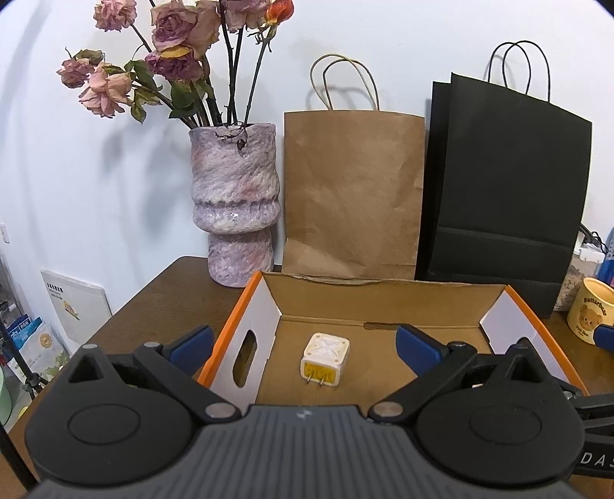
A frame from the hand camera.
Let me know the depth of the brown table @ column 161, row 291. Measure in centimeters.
It's 42.8 cm away.
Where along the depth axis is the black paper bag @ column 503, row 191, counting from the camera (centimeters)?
Approximately 31.0 cm.
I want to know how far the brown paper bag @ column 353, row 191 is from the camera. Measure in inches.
Approximately 15.7 in.
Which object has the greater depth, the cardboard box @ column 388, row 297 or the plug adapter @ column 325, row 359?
I think the cardboard box.
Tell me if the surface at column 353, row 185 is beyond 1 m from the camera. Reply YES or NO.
NO
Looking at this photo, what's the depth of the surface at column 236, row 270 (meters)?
Its depth is about 0.433 m.
